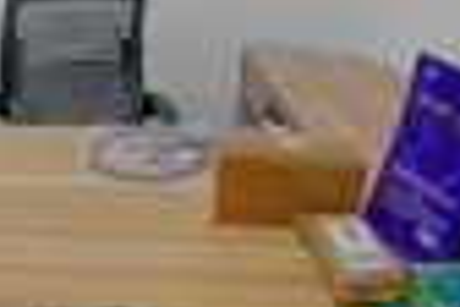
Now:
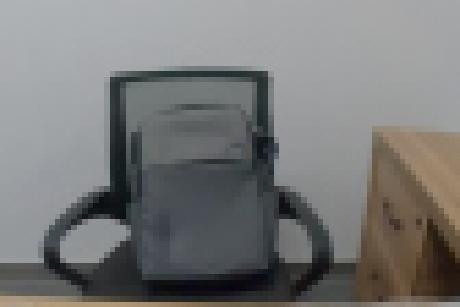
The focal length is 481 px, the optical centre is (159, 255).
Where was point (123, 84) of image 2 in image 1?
[17, 3]
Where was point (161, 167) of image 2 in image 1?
[39, 67]
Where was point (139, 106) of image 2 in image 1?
[27, 19]
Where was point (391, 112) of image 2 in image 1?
[274, 42]
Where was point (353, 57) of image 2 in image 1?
out of view
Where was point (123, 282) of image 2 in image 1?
hidden
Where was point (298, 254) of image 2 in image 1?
hidden
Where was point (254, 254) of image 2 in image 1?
hidden
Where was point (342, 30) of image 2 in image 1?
out of view
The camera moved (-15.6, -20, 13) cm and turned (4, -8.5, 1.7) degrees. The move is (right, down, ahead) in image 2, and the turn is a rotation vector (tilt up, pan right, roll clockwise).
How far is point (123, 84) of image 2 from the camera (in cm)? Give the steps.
Match in image 1: (17, 3)
Lens distortion: too large to triangulate
Estimated depth ≈ 120.4 cm
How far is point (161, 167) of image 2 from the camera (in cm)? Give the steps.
Match in image 1: (39, 67)
Lens distortion: too large to triangulate
Estimated depth ≈ 110.7 cm
